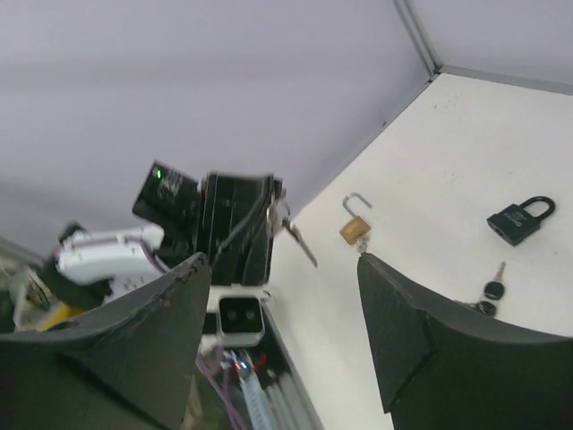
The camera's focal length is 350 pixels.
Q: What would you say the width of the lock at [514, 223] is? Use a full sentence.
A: The breadth of the lock at [514, 223] is about 1.9 in.
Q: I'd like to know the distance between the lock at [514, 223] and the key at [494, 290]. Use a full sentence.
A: As the crow flies, the lock at [514, 223] to the key at [494, 290] is 4.2 in.
